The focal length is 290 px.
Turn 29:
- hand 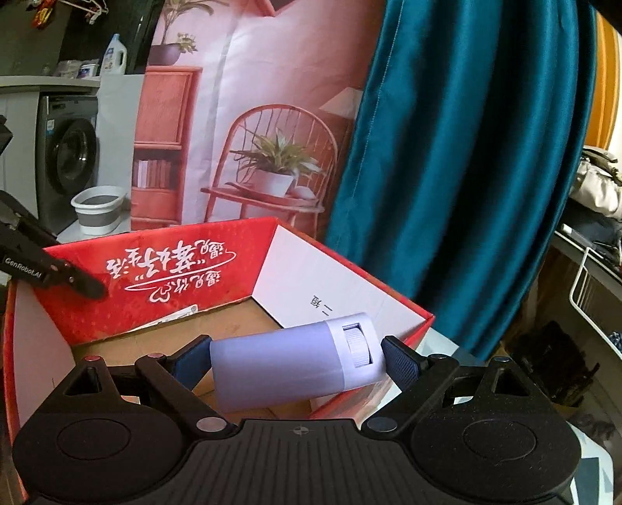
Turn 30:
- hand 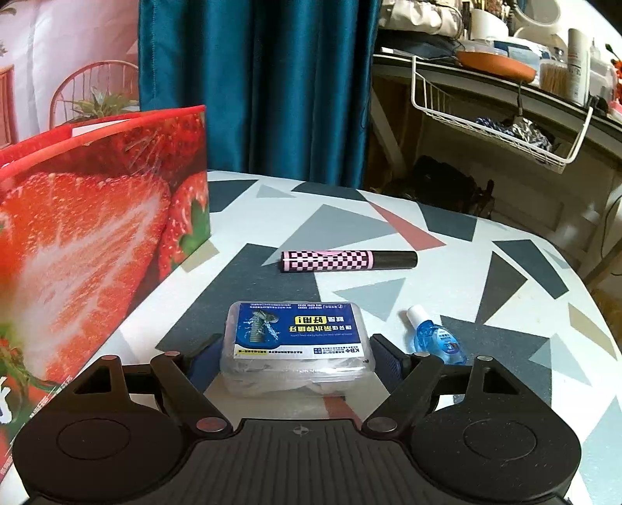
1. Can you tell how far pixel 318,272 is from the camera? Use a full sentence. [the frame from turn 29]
Relative to the camera, pixel 318,272 sits at a depth of 32.8 cm.
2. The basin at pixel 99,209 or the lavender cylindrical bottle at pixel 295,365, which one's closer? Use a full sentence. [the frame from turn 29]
Between the lavender cylindrical bottle at pixel 295,365 and the basin at pixel 99,209, the one more in the foreground is the lavender cylindrical bottle.
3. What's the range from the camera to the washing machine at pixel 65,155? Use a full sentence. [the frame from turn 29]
The depth of the washing machine at pixel 65,155 is 131.1 cm.
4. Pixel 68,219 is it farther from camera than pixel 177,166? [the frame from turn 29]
yes
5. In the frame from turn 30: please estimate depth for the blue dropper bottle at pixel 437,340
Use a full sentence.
The camera's distance to the blue dropper bottle at pixel 437,340 comes out to 16.6 cm.
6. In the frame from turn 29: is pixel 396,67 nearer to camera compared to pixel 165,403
no
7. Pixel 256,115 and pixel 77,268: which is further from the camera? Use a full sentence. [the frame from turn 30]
Comparing how far pixel 256,115 and pixel 77,268 are from the camera, the farther is pixel 256,115.
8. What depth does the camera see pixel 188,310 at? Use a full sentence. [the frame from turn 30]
The depth of pixel 188,310 is 20.1 cm.
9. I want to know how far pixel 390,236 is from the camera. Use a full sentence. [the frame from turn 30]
Looking through the camera, pixel 390,236 is about 31.5 cm away.
